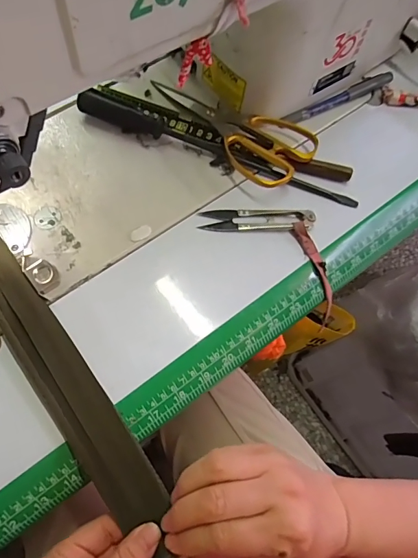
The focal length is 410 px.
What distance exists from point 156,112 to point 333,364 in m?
0.725

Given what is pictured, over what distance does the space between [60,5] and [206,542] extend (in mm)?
300

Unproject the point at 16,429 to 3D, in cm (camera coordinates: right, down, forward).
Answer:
(-14.3, 11.1, 29.1)

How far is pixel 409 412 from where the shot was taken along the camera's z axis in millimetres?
723

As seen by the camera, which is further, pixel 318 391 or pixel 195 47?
pixel 318 391

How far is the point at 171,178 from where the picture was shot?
0.395 metres

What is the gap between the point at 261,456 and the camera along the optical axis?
10.13 inches

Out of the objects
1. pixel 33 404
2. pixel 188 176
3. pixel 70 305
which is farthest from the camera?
pixel 188 176

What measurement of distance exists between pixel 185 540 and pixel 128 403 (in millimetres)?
102

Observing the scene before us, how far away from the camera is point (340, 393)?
3.202ft

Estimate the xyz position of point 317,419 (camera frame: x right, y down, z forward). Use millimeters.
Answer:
(264, 347, 1039)

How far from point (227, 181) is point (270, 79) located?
98 mm

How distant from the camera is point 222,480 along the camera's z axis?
9.48 inches

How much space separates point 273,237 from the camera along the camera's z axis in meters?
0.376

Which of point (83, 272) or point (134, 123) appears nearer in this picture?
point (83, 272)

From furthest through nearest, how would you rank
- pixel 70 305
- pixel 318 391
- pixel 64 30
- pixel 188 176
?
pixel 318 391 > pixel 188 176 > pixel 70 305 > pixel 64 30

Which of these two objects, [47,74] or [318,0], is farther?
[318,0]

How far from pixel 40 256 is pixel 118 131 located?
0.499 ft

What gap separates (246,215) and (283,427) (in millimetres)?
261

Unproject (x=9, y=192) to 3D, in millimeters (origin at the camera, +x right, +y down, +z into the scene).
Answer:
(-187, -81, 373)

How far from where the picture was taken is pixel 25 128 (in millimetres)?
257

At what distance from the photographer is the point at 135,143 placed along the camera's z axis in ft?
1.336

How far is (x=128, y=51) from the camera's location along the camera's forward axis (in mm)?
247
